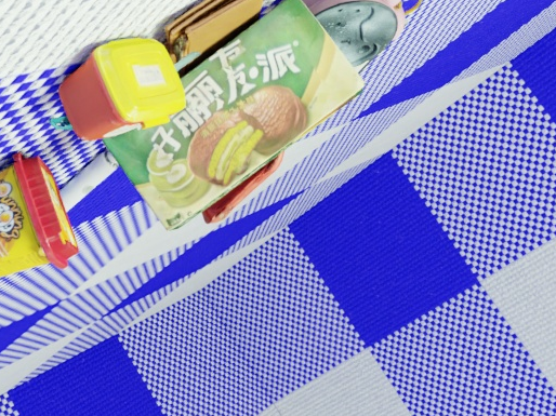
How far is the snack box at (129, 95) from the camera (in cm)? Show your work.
Opposite edges: (61, 101), (178, 72)
True size ≈ 10.7 cm
Size in pixels = √((178 − 61)² + (101 − 72)²) = 121 px
Focal length ≈ 990 px
Depth = focal length × true size / size in pixels = 990 × 10.7 / 121 = 87.5 cm
